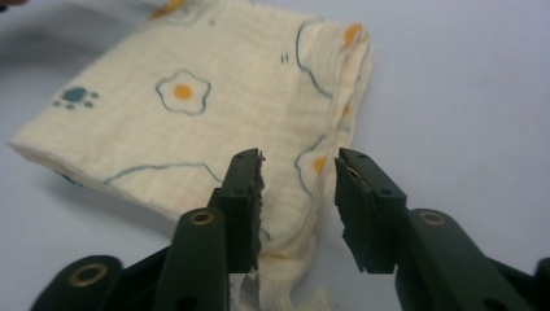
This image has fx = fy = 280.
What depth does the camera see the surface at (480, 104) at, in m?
0.158
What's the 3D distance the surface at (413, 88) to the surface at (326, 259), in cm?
11.3
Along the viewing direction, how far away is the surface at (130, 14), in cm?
22.7
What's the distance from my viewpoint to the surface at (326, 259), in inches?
5.0
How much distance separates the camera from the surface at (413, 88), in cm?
16.7
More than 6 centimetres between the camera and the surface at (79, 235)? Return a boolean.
True
